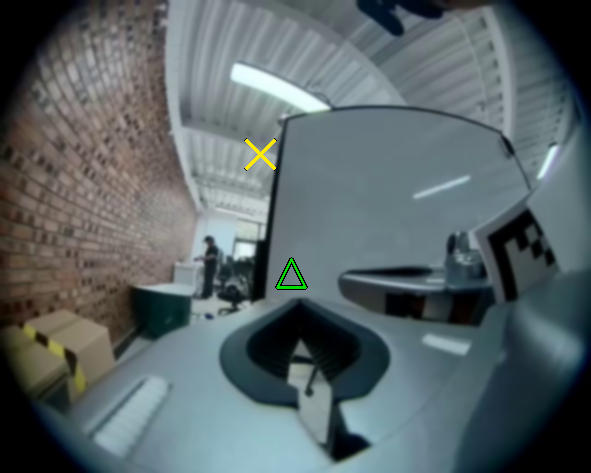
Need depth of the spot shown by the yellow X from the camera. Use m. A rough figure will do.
That's 2.4 meters.
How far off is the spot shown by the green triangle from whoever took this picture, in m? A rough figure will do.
It's about 0.4 meters away.
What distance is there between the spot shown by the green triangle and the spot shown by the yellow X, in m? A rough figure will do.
The distance is about 2.7 meters.
